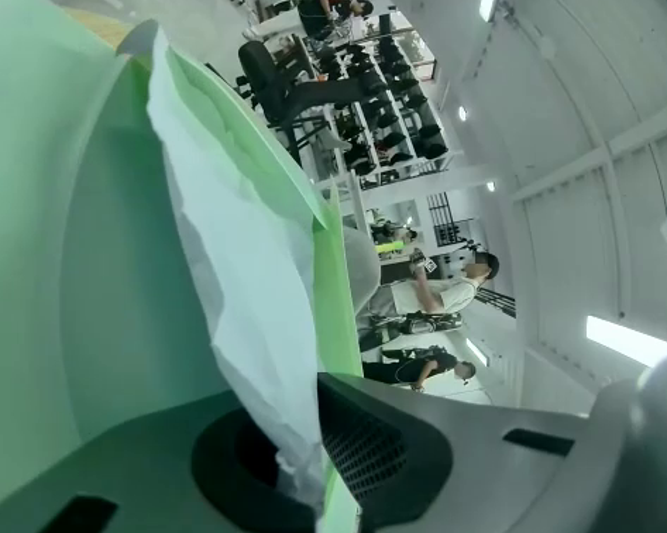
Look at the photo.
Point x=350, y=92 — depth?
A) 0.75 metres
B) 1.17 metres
B) 1.17 metres
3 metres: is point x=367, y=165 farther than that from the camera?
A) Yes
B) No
B) No
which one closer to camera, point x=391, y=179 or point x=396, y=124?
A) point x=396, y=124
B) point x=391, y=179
A) point x=396, y=124
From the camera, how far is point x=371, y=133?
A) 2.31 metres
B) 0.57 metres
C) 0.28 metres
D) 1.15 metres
A) 2.31 metres
